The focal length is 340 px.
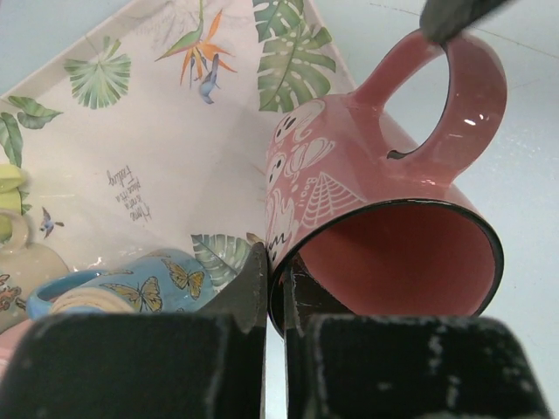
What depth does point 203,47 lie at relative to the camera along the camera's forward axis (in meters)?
0.309

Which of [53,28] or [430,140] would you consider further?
[53,28]

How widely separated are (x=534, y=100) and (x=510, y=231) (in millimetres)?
106

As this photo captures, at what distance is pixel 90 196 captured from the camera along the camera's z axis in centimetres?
34.4

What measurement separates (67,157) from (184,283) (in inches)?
7.44

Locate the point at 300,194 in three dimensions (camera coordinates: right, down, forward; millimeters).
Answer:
(6, -6, 124)

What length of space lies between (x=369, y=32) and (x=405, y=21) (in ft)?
0.097

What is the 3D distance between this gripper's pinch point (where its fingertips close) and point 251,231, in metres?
0.170

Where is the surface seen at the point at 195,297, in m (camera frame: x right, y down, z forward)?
(-0.075, 0.073, 0.291)

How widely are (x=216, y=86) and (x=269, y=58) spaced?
0.179 ft

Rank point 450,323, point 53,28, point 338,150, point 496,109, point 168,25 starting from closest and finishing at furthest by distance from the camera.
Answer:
point 450,323
point 496,109
point 338,150
point 168,25
point 53,28

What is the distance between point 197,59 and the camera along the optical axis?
0.311 meters

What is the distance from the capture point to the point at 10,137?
35.6cm

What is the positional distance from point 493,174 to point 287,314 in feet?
0.892

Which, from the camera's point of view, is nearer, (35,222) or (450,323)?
(450,323)

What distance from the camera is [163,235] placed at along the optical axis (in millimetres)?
333

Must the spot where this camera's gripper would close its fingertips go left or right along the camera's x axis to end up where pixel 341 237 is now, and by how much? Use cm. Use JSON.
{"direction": "right", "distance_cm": 3.4}

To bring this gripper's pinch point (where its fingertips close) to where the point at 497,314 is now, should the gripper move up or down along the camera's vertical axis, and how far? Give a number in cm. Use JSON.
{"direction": "down", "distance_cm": 7.1}

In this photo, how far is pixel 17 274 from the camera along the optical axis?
1.028ft

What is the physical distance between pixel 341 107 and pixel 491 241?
8.0cm

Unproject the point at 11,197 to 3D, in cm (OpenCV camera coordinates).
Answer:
(-28.1, -1.5, 35.0)

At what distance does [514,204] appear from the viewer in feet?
0.916

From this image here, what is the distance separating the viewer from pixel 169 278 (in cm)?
27.3

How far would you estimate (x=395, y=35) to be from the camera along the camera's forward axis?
0.284 m

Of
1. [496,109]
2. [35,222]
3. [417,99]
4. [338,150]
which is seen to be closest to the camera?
[496,109]

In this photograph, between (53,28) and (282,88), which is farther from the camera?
(53,28)

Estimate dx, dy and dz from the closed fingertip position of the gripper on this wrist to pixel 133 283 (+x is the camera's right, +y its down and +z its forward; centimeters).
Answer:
(-10.5, 3.3, 9.4)
